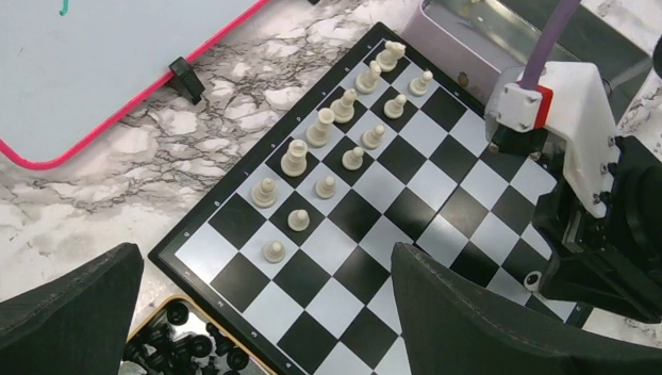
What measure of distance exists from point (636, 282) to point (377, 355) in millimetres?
164

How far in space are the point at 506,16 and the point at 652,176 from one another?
0.270 metres

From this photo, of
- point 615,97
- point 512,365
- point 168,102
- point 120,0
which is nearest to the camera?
point 512,365

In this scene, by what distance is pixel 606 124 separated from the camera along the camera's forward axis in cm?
24.8

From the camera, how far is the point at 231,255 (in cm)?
32.9

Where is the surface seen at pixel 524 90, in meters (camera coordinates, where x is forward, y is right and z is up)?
(0.225, 0.089, 0.045)

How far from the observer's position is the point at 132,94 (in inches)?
13.13

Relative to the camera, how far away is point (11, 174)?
0.325 m

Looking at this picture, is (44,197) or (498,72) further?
(498,72)

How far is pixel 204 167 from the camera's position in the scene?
0.360 metres

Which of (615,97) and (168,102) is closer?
(168,102)

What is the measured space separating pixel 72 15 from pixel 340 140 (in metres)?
0.209

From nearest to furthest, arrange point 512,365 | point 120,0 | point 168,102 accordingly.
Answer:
point 512,365 → point 120,0 → point 168,102

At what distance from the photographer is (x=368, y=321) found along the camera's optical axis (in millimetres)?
337

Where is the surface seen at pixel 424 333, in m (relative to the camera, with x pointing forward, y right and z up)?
(0.118, 0.023, -0.037)

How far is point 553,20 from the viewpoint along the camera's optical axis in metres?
0.209

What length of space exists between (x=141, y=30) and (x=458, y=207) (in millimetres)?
276

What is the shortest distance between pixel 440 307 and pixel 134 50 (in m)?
0.301

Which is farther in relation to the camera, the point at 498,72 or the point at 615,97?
the point at 615,97

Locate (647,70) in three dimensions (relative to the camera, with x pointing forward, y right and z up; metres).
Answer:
(0.420, 0.269, 0.099)

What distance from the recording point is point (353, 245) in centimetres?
35.1

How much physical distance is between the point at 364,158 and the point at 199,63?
0.161 meters

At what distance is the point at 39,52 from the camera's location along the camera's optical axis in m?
0.282
